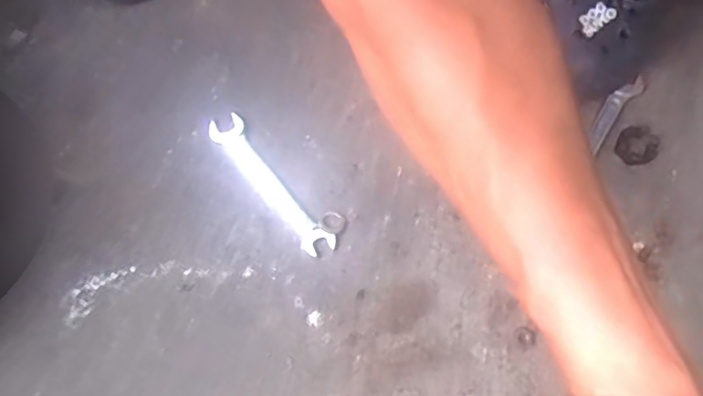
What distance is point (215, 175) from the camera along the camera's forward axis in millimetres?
504

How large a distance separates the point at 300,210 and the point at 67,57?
262mm

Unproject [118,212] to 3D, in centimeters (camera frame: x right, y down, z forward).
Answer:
(-19.2, 1.2, 49.3)

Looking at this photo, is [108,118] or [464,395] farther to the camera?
[108,118]

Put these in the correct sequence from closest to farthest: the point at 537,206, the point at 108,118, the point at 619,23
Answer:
the point at 537,206
the point at 619,23
the point at 108,118

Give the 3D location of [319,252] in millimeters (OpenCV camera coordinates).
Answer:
(-26, 44, 486)

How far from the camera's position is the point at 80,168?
1.651 ft

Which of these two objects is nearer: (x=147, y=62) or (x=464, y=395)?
(x=464, y=395)

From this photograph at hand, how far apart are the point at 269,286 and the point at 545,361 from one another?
223mm

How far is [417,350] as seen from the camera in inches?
18.60

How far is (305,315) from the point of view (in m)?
0.477

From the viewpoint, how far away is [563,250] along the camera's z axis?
222mm

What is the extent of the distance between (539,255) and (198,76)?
381 mm

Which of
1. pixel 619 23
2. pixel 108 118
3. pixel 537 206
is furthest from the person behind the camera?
pixel 108 118

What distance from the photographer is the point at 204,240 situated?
0.490 metres

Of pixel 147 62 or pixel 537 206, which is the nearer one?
pixel 537 206

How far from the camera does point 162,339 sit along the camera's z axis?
0.470 meters

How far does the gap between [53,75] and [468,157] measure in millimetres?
443

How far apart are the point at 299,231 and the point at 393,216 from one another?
0.077 metres

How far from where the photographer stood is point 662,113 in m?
0.501

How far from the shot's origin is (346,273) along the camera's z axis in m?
0.482

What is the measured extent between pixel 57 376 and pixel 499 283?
1.166 feet

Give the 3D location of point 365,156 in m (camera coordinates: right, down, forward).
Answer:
(0.012, -0.035, 0.504)
